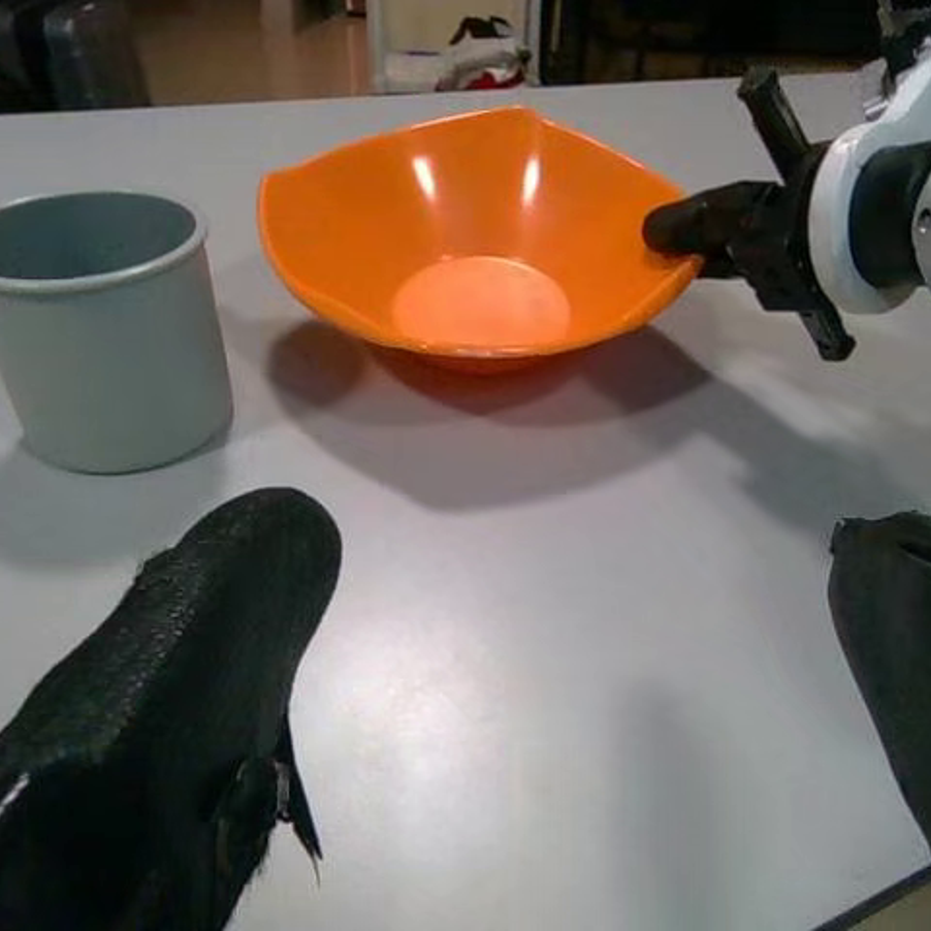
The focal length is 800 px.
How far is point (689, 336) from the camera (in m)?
0.391
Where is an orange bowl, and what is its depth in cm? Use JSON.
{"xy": [472, 235], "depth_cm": 41.8}
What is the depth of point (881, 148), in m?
0.263
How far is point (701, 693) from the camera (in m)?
0.234
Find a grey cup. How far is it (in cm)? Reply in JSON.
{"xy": [90, 319], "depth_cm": 24.6}
